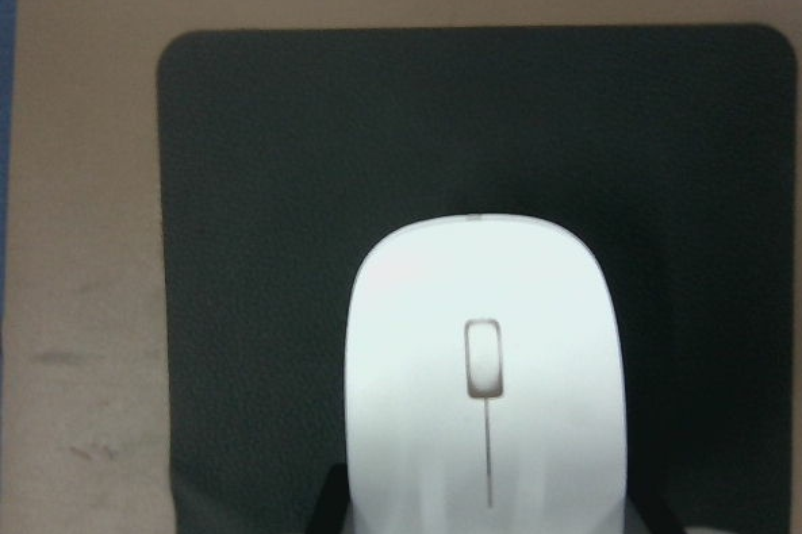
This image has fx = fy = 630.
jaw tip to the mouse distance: 41 millimetres.
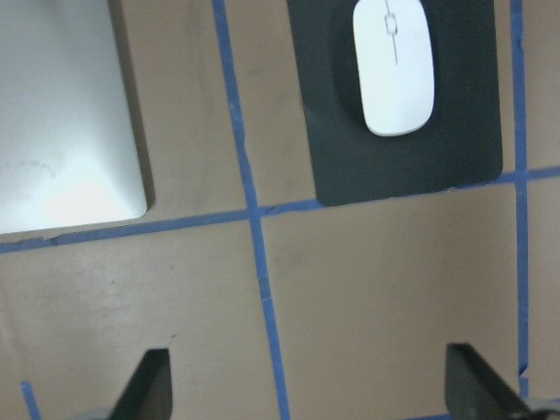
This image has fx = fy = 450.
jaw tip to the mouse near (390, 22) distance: 276 millimetres.
